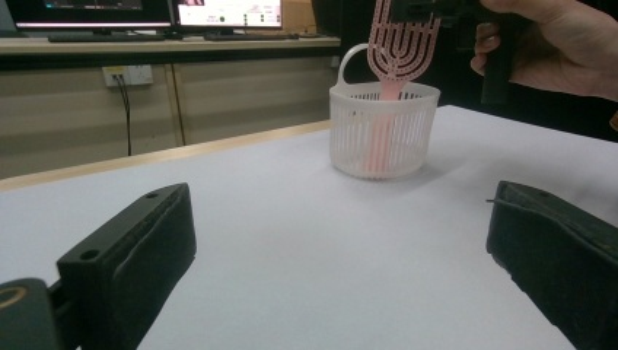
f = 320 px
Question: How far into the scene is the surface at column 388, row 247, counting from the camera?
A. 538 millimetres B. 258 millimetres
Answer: B

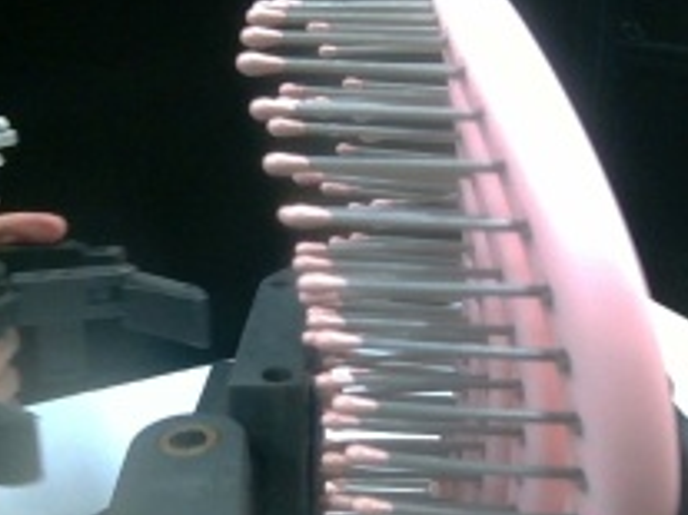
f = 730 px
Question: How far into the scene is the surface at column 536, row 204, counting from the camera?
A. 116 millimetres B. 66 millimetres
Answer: B

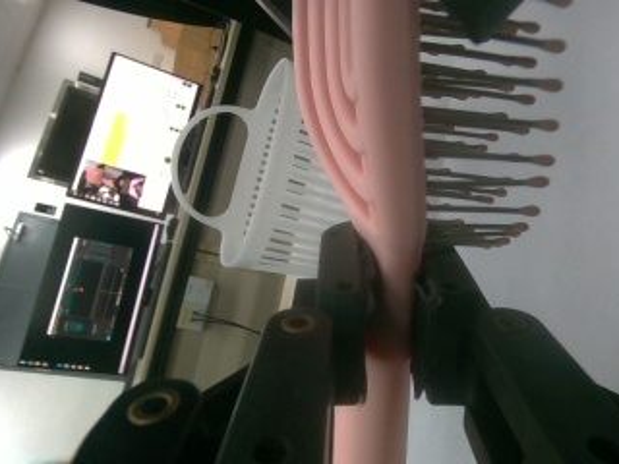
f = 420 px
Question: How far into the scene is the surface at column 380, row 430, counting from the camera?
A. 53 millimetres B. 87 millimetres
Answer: B

